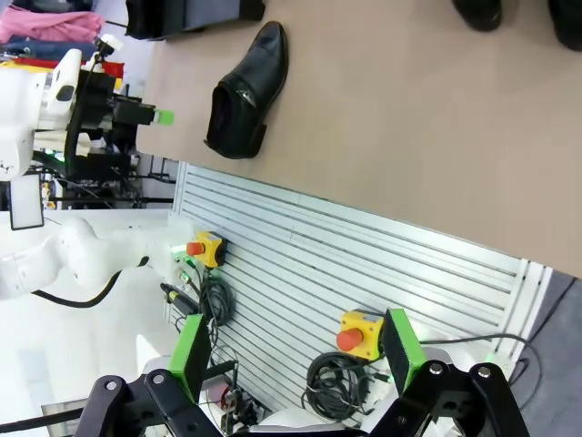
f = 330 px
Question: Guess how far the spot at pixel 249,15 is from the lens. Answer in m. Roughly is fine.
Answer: 0.57 meters

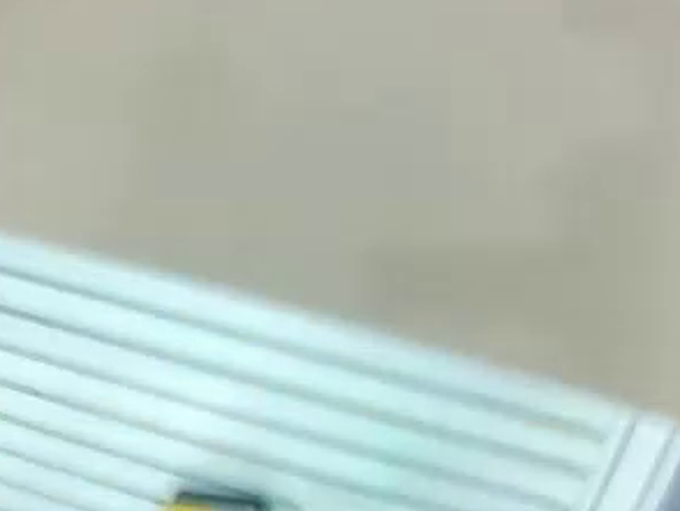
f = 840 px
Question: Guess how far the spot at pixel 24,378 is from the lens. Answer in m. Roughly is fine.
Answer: 0.58 meters

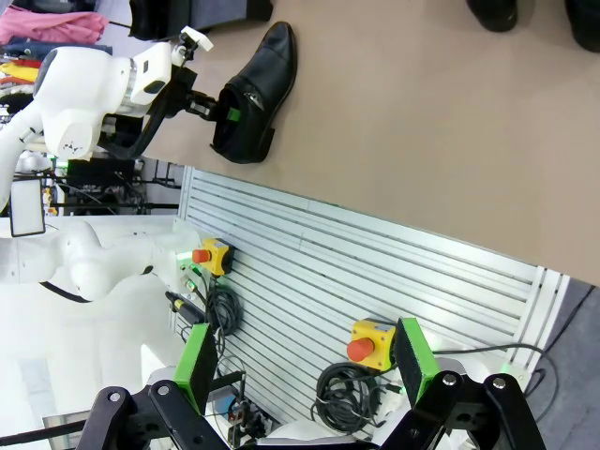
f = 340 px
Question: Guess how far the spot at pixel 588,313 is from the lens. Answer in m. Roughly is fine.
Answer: 0.88 meters

